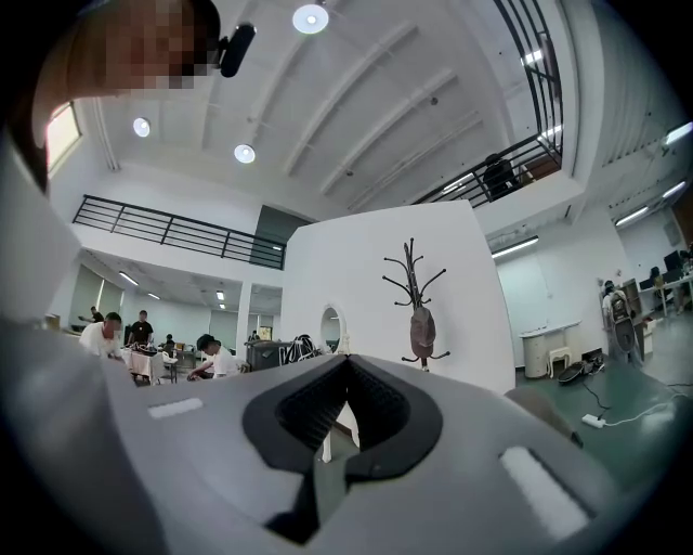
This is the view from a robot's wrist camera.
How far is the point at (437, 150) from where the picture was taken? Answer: 418.2 centimeters
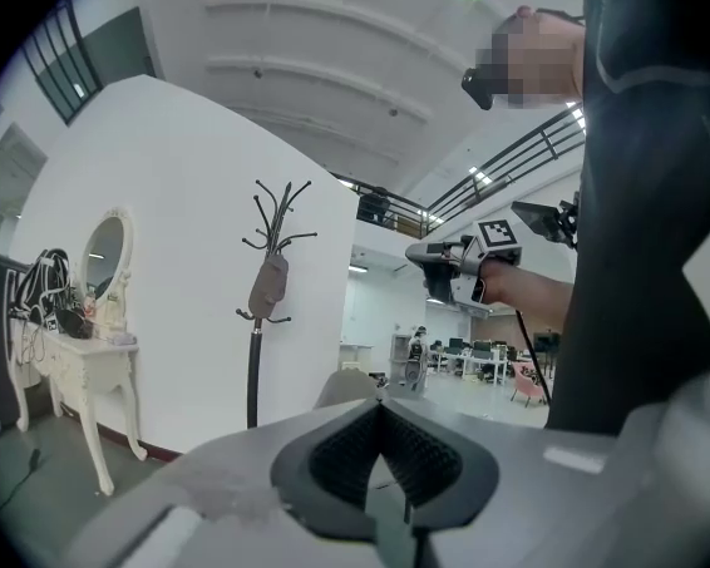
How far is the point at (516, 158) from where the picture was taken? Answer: 215.0 centimeters
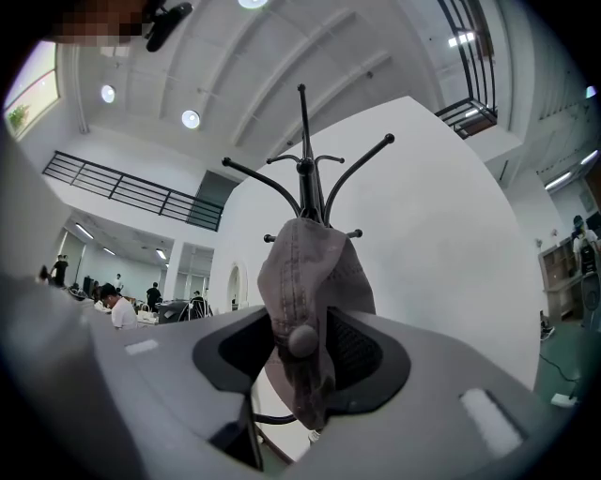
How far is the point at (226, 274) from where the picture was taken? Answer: 173.9 centimeters
